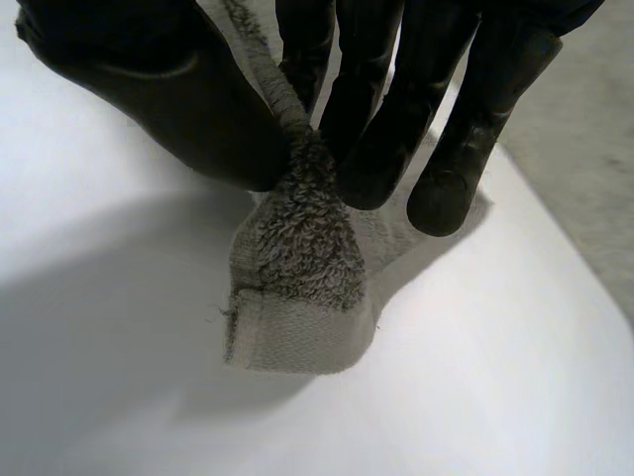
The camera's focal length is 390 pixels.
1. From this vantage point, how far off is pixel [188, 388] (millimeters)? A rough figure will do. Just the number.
155
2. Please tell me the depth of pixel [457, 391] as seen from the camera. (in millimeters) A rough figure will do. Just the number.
255
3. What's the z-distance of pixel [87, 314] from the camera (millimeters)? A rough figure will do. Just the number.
145
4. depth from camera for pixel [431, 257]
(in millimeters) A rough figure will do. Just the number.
305
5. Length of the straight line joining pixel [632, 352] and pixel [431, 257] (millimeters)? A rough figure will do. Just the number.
441
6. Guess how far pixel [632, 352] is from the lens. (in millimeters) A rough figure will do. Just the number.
533
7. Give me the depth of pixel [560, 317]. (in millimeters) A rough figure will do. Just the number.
426
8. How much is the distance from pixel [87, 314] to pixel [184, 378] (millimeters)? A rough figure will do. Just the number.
44
